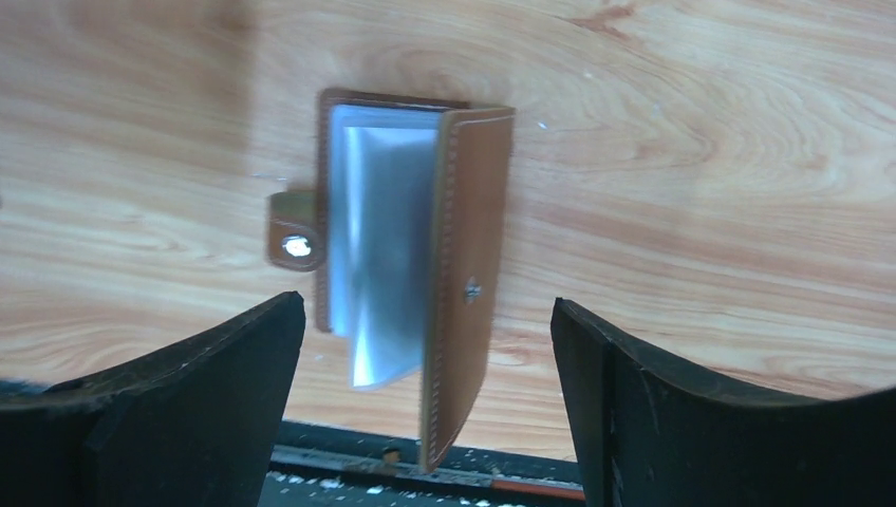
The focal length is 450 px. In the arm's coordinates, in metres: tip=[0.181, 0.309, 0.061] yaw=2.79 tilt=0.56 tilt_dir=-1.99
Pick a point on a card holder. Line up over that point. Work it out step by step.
Card holder: at (393, 231)
Going straight down, the gripper lands at: (425, 305)
Error right in the image ≈ -0.012 m
Error up in the image ≈ 0.018 m
Image right, in the arm's axes = (cos(yaw), sin(yaw)) = (cos(2.79), sin(2.79)) = (-0.939, 0.344)
Image up, in the arm's axes = (-sin(yaw), cos(yaw)) = (-0.344, -0.939)
Move = error right · image right + error up · image up = -0.012 · (-0.939, 0.344) + 0.018 · (-0.344, -0.939) = (0.005, -0.021) m
Goal = tip + move = (0.181, 0.309) + (0.005, -0.021) = (0.186, 0.288) m
Distance to move = √(0.005² + (-0.021)²) = 0.022 m
Lined up already (within 0.02 m)? 0.022 ≥ 0.02, so no
